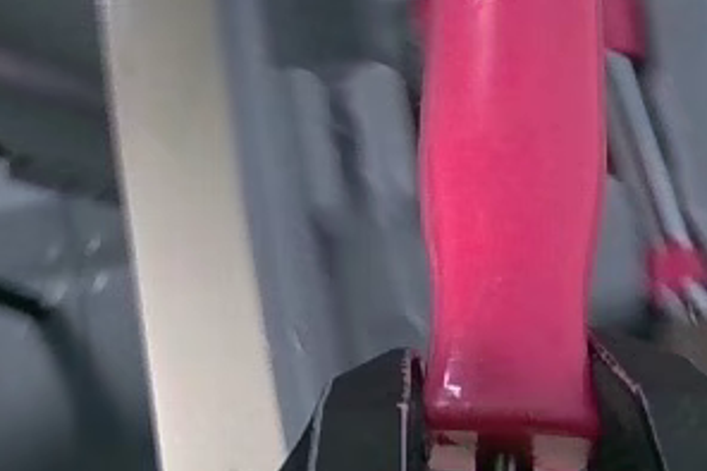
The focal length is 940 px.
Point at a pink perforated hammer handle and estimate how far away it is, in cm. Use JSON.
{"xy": [514, 158], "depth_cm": 9.7}
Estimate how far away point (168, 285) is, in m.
0.183
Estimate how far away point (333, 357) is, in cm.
16.3
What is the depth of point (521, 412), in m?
0.087
